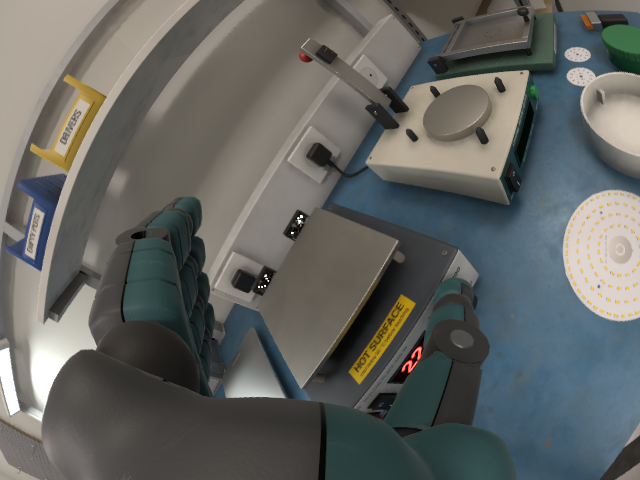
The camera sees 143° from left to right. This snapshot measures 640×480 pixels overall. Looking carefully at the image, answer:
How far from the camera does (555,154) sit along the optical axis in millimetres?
191

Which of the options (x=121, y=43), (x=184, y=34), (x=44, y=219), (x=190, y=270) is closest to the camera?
(x=190, y=270)

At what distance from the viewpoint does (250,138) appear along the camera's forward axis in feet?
1.895

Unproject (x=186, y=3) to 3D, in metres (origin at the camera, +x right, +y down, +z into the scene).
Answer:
(-0.201, -0.357, 0.231)

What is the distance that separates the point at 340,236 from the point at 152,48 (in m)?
0.377

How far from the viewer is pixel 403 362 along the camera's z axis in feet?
0.643

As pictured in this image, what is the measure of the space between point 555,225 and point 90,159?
23.21 inches

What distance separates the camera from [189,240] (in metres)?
0.124

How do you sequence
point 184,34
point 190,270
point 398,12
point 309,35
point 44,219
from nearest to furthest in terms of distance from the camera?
point 190,270 → point 44,219 → point 184,34 → point 309,35 → point 398,12

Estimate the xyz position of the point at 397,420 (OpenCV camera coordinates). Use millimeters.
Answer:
(26, 61, 70)

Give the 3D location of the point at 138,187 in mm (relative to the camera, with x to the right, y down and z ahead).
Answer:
(-423, -122, 486)

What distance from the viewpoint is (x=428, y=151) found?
281 millimetres

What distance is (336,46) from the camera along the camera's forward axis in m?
0.589

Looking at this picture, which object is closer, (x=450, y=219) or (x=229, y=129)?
(x=450, y=219)

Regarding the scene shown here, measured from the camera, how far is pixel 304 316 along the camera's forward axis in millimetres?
254

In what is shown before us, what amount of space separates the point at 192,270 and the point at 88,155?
32.0cm

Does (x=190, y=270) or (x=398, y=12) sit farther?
(x=398, y=12)

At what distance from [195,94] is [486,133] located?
584 millimetres

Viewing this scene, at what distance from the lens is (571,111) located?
0.179m

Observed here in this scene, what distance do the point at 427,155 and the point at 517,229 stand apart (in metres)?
0.136

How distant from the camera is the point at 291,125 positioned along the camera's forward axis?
2.009ft

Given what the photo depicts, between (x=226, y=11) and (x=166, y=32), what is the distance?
0.782ft
